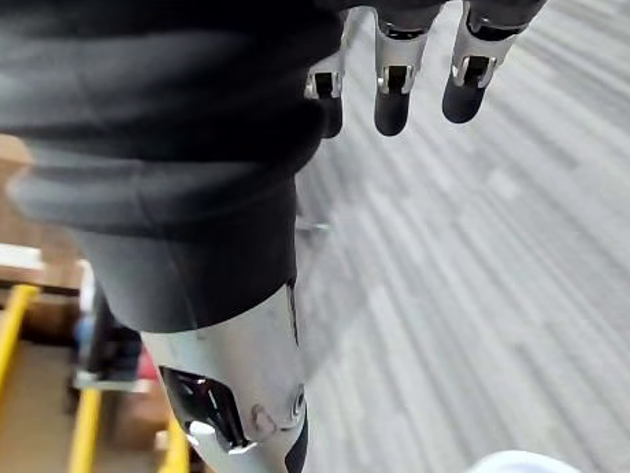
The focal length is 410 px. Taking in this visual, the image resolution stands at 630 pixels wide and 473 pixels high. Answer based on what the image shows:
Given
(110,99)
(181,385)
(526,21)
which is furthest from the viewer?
(526,21)

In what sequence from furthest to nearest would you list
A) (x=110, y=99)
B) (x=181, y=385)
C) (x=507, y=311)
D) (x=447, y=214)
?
(x=447, y=214) > (x=507, y=311) > (x=181, y=385) > (x=110, y=99)

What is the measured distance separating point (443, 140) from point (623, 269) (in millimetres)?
554

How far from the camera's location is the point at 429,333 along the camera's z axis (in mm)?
1005

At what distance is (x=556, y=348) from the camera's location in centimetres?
72.7

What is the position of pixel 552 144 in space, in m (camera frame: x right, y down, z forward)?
(0.482, -0.187, 0.820)

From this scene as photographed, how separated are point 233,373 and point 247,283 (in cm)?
1.7

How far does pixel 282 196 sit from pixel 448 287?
974 millimetres

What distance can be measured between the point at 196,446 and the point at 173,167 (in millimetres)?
59

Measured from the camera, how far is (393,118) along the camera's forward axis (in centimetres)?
18.5

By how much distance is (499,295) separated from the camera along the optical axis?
84.8cm

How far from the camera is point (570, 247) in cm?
74.7

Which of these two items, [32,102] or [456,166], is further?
[456,166]

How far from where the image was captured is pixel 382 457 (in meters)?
1.070

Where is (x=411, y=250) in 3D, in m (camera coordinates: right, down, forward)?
(0.265, 0.035, 1.125)

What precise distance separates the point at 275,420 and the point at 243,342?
0.072 ft

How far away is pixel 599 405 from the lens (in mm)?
651

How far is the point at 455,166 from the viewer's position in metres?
1.034

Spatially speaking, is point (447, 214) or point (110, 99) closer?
point (110, 99)

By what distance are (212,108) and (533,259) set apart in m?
0.874

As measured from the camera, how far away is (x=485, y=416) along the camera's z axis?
821 millimetres

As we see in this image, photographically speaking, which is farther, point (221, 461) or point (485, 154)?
point (485, 154)

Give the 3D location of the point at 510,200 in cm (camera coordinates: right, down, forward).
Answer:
(41.9, -7.8, 87.4)
